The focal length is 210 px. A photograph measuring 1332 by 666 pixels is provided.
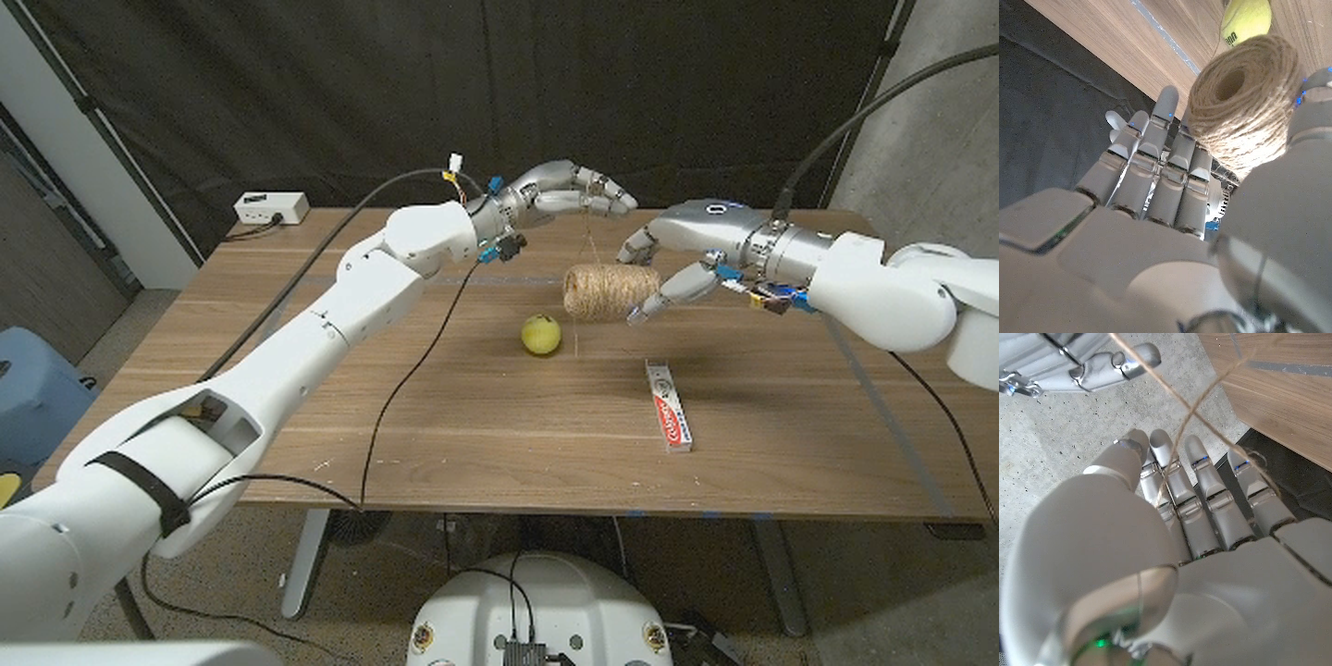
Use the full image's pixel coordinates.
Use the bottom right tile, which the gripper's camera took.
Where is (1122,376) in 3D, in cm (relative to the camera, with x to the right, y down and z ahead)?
(-2.8, -7.7, 14.6)

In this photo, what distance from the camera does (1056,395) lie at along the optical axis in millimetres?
674

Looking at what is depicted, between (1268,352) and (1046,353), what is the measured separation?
17.50 inches

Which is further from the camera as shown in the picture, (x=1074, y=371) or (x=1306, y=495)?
(x=1306, y=495)

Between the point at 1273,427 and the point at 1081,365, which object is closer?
the point at 1081,365

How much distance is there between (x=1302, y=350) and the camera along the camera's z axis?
0.331 m

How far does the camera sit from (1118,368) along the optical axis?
142 mm

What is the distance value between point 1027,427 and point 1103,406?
0.240 metres

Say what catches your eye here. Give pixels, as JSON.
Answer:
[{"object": "thin loose strand", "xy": [1187, 418]}]

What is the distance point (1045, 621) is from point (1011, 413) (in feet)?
2.659

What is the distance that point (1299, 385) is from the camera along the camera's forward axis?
388 millimetres

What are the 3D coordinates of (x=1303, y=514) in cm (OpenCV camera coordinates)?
(34.6, 3.3, 48.1)

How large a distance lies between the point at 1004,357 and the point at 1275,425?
623mm

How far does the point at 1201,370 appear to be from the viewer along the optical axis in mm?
721

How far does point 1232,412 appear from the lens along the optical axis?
0.821m

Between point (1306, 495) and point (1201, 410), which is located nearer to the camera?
point (1306, 495)

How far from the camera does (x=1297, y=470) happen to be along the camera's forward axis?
1.827 feet

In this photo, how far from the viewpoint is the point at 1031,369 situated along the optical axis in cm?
14.0
